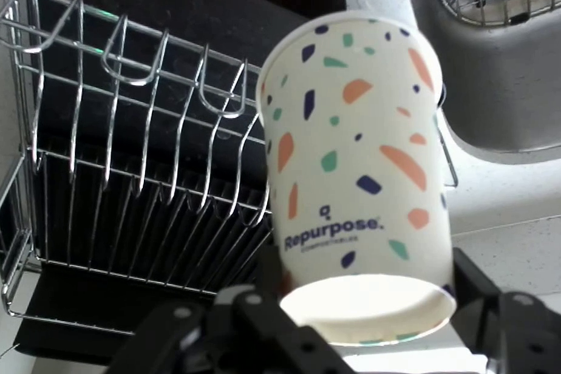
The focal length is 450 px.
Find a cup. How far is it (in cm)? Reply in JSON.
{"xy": [348, 88], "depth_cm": 15.1}
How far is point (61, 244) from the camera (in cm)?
53.4
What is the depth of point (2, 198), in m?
0.37
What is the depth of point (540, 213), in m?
0.57
